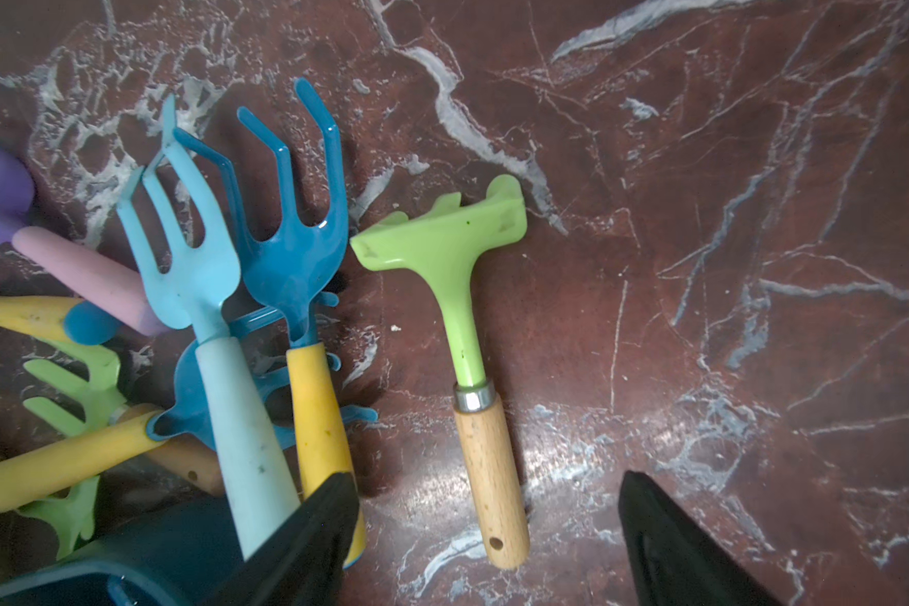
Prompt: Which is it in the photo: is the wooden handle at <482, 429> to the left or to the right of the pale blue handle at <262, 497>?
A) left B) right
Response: B

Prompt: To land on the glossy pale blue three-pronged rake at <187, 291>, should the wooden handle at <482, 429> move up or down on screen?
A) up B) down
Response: A

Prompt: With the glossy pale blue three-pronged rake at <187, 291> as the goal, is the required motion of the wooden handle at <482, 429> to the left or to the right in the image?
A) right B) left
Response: B

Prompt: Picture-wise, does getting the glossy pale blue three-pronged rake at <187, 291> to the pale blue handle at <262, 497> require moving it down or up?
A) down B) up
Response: A

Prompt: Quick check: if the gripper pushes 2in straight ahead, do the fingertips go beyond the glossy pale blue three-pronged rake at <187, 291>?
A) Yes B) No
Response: B

